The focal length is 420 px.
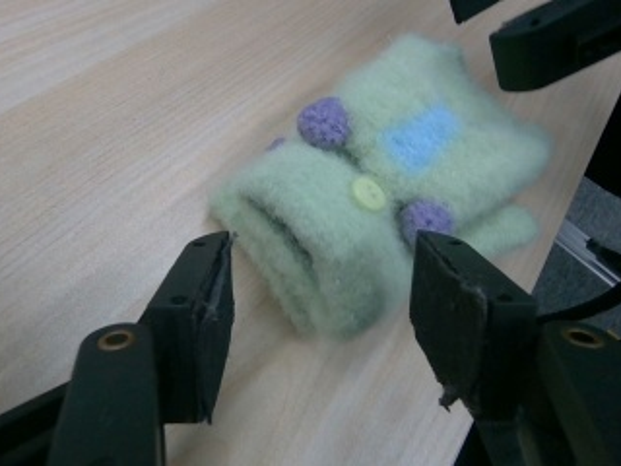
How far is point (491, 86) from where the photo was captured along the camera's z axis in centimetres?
23.1

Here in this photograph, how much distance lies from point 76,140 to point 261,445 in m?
0.118

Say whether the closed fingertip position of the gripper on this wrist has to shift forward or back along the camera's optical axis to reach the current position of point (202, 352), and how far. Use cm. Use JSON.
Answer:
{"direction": "back", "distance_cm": 4.1}

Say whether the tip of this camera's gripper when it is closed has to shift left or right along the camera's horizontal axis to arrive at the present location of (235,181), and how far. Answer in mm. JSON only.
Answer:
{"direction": "left", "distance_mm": 30}

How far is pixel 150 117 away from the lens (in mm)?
157

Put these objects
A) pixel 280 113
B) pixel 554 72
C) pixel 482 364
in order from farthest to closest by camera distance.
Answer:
pixel 280 113 → pixel 554 72 → pixel 482 364

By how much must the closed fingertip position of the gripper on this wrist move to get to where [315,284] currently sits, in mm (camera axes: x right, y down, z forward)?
(-3, 8, 14)

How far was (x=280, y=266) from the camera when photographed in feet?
0.431

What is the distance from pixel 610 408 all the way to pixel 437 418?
9.8 centimetres

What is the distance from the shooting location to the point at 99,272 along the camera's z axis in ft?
0.417

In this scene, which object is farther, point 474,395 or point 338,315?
point 338,315

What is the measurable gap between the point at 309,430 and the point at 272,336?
30 millimetres

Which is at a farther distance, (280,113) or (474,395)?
(280,113)

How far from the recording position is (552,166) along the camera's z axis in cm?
21.8

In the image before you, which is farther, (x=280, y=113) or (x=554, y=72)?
(x=280, y=113)

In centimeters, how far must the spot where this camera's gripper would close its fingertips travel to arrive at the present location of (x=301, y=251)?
1.8

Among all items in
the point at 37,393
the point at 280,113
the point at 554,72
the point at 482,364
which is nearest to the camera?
the point at 482,364

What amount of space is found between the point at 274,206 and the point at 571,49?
0.101 meters

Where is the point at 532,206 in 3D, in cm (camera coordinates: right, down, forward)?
(10.4, -1.2, 20.1)

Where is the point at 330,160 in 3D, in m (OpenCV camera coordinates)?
(0.006, -0.023, 0.133)

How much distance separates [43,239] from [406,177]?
114 millimetres

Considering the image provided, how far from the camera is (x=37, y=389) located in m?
0.109

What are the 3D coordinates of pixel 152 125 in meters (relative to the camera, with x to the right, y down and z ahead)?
(-0.060, -0.040, 0.155)

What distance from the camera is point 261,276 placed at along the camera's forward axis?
14.4 cm

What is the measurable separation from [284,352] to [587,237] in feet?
3.999

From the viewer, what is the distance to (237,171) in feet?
0.520

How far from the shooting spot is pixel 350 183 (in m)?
0.130
